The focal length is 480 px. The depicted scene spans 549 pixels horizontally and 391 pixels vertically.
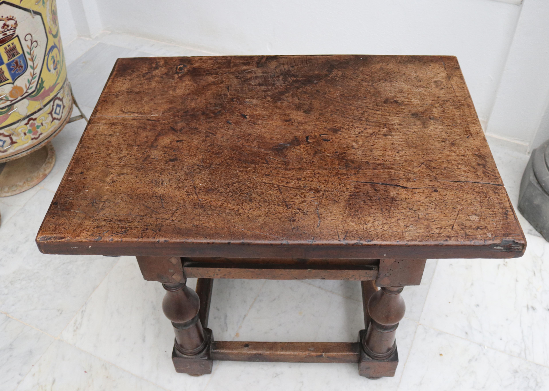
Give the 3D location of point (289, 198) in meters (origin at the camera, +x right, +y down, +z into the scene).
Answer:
(0.03, 0.01, 1.06)

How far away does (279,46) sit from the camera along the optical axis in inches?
102

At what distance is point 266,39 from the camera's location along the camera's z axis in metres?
2.61

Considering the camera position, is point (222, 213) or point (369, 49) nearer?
point (222, 213)

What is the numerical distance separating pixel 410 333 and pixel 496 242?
2.22 feet

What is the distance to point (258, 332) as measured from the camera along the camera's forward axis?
1.56 meters

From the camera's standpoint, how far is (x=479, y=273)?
67.6 inches

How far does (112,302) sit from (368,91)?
1101mm

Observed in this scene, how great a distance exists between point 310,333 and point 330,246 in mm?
656

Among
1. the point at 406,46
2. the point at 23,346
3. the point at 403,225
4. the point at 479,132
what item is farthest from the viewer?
the point at 406,46

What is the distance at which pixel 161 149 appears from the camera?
1189 mm

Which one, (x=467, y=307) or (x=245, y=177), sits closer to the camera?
(x=245, y=177)

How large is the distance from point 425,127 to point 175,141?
64 centimetres

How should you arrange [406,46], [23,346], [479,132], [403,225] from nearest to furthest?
1. [403,225]
2. [479,132]
3. [23,346]
4. [406,46]

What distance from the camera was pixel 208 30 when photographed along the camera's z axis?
8.96ft

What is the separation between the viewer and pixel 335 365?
1477mm

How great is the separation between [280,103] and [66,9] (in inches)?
83.5

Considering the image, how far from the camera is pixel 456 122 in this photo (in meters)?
1.24

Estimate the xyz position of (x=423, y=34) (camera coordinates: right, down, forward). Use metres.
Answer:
(0.69, -0.74, 2.21)

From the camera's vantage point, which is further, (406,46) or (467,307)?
(406,46)

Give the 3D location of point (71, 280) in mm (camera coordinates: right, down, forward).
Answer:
(-732, 306, 1724)

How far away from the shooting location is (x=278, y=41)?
2584 mm

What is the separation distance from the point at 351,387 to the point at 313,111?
814 mm
